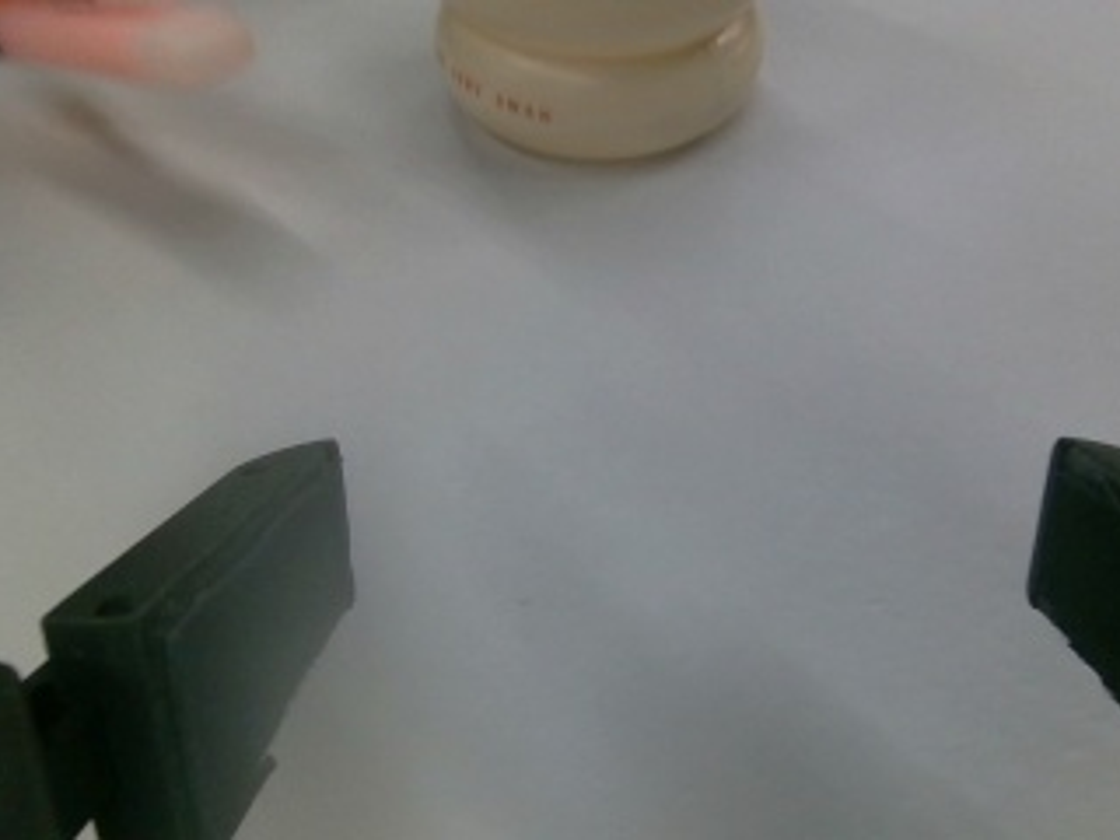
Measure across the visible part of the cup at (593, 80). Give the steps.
True size ≈ 9.0 cm
Edge pixels: (449, 80), (754, 80)
Size in pixels = 754 - 449 = 305 px
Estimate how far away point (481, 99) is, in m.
0.22
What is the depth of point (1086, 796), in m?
0.12
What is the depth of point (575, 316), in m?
0.19
